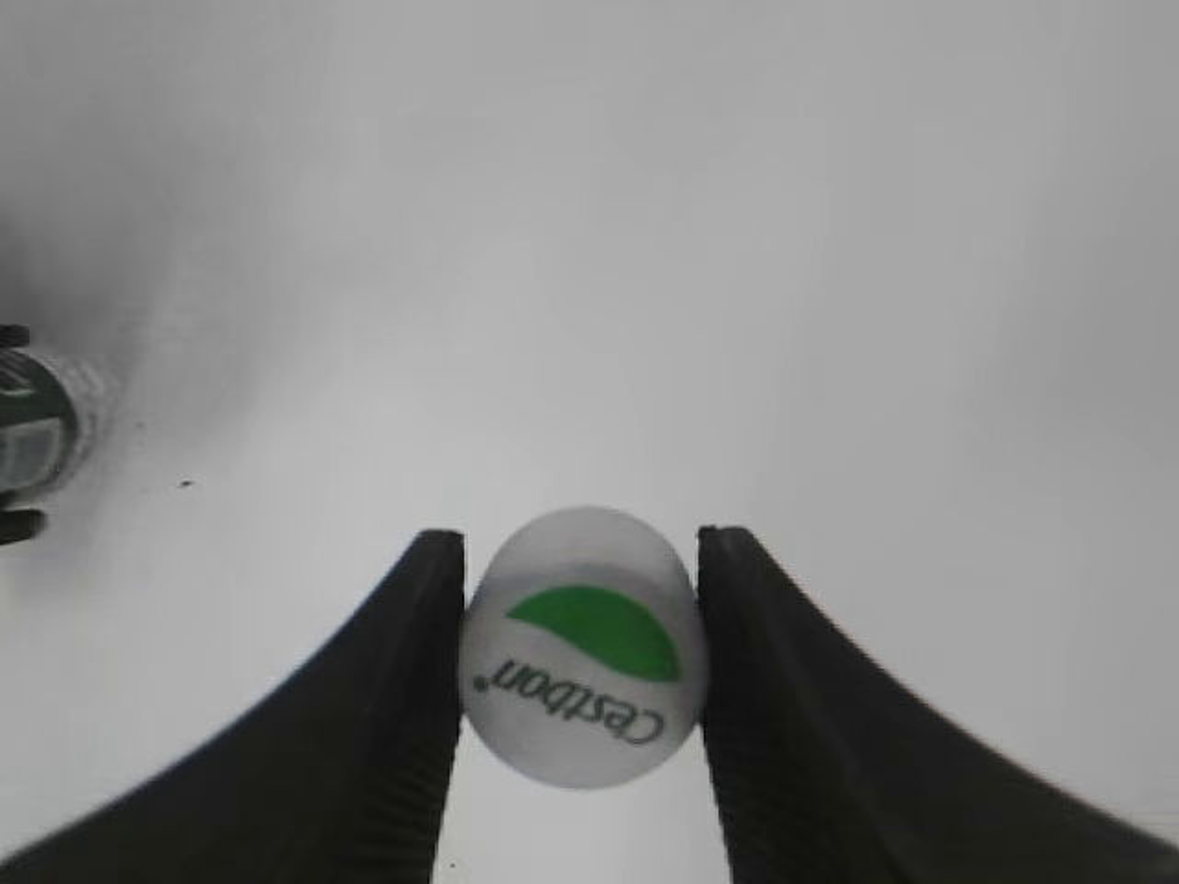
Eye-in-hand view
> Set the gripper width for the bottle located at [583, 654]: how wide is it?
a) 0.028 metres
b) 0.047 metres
a) 0.028 metres
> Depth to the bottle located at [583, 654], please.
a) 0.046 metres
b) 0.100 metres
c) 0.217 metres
b) 0.100 metres
